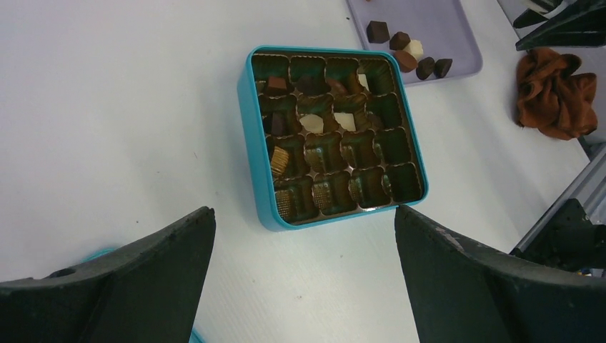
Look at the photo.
Operator: How far do the arm's fingertips sit from the chocolate at pixel (377, 31)?
[A] 35.6 centimetres
[B] 19.3 centimetres
Robot: A
